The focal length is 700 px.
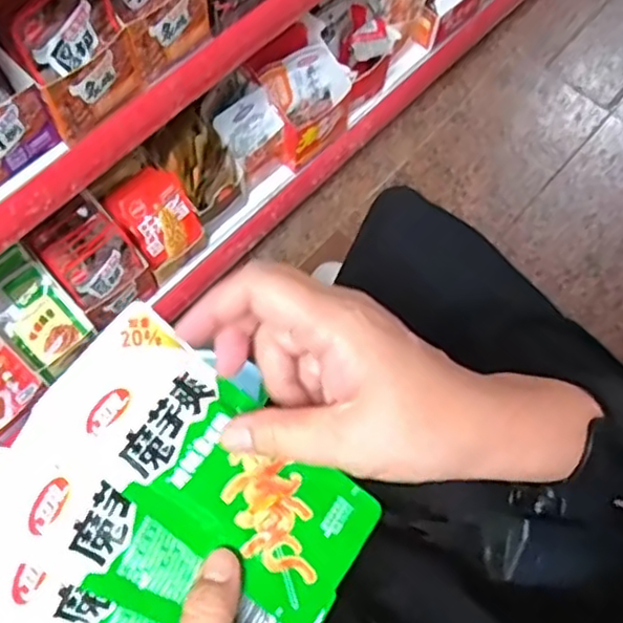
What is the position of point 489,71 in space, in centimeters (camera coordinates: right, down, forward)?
(31.5, -42.5, 123.5)

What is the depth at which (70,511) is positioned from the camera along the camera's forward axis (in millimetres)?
283

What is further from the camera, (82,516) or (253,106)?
(253,106)

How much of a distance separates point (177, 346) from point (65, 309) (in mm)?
624

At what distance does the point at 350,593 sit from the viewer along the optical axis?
51.0 centimetres

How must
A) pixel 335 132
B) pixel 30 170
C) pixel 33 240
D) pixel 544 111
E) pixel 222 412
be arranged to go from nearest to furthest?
pixel 222 412, pixel 30 170, pixel 33 240, pixel 335 132, pixel 544 111

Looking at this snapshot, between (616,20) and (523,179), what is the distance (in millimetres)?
386

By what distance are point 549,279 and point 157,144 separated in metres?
0.658

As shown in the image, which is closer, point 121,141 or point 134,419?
point 134,419

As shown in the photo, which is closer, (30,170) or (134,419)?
(134,419)

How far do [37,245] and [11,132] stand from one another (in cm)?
27.4

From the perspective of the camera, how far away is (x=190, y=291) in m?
0.975

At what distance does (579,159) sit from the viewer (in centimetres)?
119.6

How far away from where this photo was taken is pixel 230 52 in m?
0.758

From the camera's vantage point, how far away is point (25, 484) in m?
0.280

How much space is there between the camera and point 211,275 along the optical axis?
991mm

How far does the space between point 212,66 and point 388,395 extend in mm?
574

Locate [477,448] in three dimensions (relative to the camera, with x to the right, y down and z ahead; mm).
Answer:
(67, 55, 282)

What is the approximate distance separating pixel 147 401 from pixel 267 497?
0.228 feet

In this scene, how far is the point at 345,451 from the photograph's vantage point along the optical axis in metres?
0.280

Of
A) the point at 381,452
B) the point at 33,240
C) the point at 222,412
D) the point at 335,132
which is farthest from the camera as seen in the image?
the point at 335,132

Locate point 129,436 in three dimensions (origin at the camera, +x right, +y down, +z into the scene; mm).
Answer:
(-77, 53, 296)

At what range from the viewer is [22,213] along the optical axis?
675 mm
